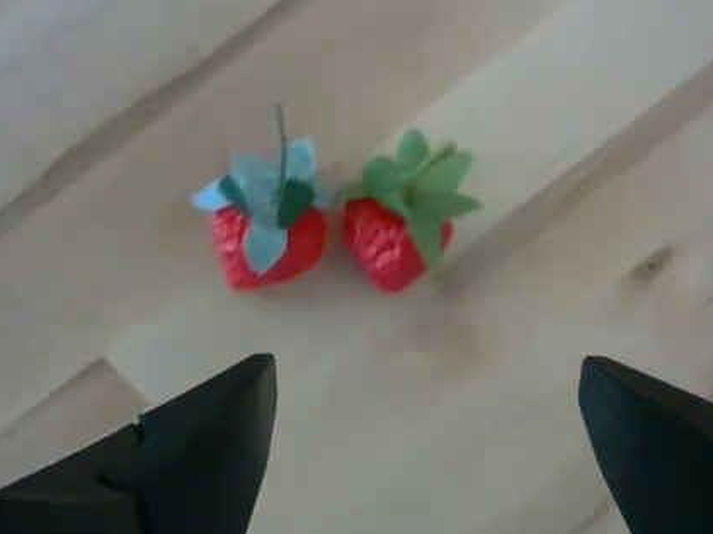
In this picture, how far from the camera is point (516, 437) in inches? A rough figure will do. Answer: 8 inches
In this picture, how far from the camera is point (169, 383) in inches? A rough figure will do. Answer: 7 inches
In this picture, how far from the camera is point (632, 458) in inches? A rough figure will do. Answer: 3 inches
